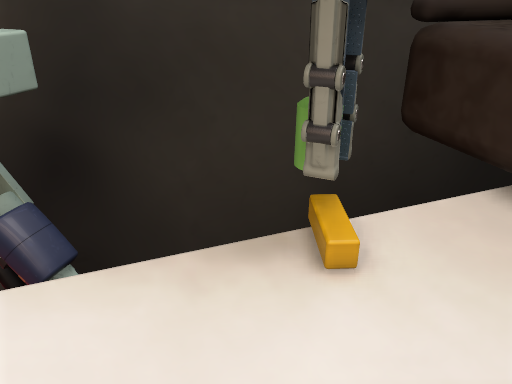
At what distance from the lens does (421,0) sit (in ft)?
1.690

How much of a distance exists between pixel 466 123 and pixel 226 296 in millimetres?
344

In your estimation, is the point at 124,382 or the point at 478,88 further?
the point at 478,88

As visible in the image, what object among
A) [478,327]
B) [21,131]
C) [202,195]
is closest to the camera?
[478,327]

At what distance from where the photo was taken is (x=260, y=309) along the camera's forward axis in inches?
11.11

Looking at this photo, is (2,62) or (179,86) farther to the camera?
(179,86)

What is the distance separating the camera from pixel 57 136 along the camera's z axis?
3.328ft

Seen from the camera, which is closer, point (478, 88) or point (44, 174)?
point (478, 88)

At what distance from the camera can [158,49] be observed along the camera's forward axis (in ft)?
3.345

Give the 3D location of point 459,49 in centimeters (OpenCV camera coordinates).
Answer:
(22.2, -15.5, 47.4)

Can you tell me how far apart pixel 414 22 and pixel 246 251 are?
1148 mm

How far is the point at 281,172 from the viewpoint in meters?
1.287

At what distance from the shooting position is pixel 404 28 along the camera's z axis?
48.98 inches

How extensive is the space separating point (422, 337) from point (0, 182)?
0.716m

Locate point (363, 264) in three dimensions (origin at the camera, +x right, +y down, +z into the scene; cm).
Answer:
(8.1, 5.5, 32.8)

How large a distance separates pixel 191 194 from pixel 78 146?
1.044 ft

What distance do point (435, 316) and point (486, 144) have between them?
25.7 centimetres

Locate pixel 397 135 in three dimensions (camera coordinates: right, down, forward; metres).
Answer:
(0.454, -0.181, 1.394)

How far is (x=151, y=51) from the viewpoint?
101.6cm

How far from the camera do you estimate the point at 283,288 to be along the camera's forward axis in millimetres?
302

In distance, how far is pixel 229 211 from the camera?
4.180 feet

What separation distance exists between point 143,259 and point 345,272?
39.36 inches

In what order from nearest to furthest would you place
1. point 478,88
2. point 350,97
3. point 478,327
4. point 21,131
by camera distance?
point 478,327
point 350,97
point 478,88
point 21,131
